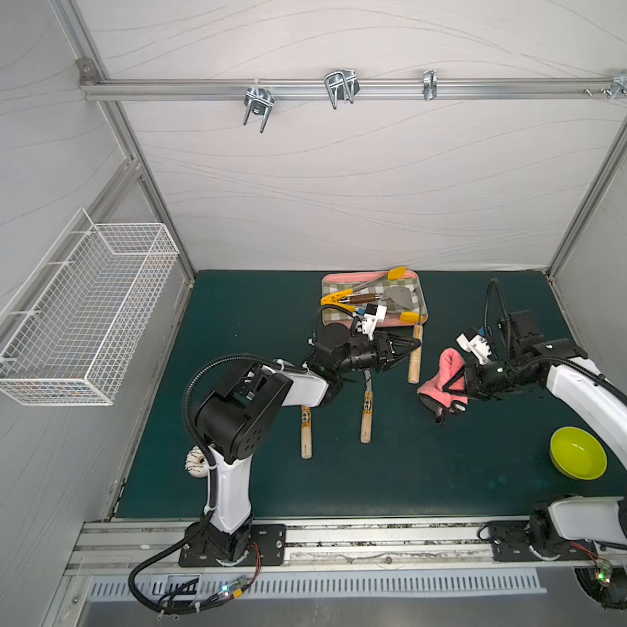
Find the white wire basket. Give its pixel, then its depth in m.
(73, 334), 0.693 m
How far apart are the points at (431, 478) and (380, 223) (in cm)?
71.0
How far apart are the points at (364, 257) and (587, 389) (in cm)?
80.2
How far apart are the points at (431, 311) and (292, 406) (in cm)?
62.7
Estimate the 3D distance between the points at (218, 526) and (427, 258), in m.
0.920
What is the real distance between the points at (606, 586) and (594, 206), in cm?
89.9
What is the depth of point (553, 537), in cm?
64.7
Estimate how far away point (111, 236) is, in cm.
78.9
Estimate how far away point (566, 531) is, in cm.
62.2
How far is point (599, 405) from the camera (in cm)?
51.0
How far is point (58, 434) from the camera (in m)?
0.714
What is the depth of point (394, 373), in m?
0.817
